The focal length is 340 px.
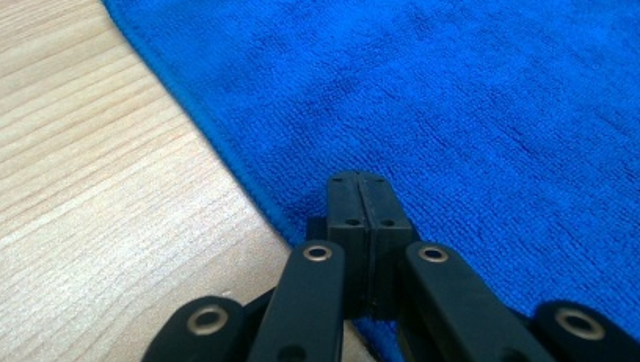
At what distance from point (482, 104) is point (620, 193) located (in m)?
0.065

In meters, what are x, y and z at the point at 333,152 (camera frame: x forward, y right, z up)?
(0.123, 0.005, 0.010)

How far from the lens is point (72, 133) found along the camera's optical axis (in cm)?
12.3

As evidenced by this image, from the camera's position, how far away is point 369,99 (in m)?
0.141

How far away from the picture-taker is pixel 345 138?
130mm

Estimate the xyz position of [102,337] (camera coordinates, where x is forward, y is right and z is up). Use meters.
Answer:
(0.096, -0.062, -0.045)

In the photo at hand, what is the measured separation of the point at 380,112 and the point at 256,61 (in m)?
0.056

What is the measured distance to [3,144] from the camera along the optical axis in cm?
11.8

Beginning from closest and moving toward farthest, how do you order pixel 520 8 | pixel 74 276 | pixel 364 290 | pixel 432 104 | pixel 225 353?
1. pixel 225 353
2. pixel 364 290
3. pixel 74 276
4. pixel 432 104
5. pixel 520 8

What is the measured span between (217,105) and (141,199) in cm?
4.5

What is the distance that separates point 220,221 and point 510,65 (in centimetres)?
14.7

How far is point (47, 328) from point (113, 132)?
0.066 meters

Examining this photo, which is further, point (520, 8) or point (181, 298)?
point (520, 8)

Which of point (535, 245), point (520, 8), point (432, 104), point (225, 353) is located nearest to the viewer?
point (225, 353)

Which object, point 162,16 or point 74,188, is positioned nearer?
point 74,188

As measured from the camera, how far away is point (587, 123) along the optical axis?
0.149 metres

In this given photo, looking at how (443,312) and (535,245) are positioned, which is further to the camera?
(535,245)

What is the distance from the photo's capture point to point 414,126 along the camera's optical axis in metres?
0.138

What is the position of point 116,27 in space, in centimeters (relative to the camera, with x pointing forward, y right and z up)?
(14.6, -8.8, 6.6)

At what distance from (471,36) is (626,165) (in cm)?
8.7

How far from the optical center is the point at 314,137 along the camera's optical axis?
12.9cm

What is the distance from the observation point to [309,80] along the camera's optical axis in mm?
140

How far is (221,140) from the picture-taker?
0.417 ft
